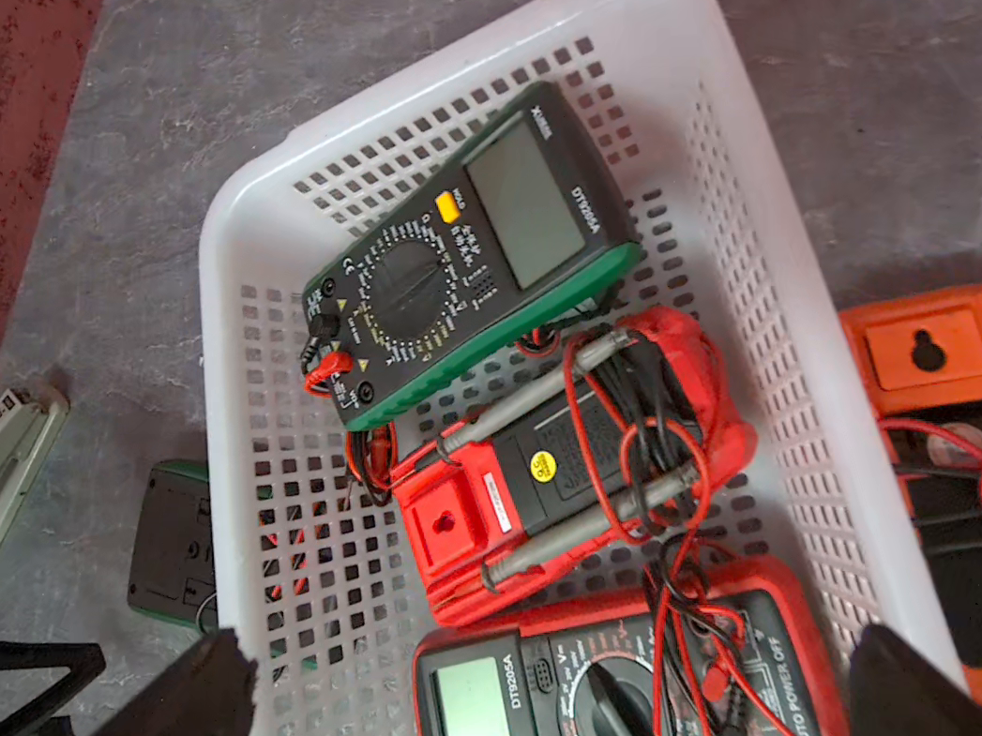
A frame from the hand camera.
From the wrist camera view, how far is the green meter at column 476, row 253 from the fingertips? 7.9 inches
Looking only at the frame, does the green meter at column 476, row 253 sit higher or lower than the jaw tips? higher
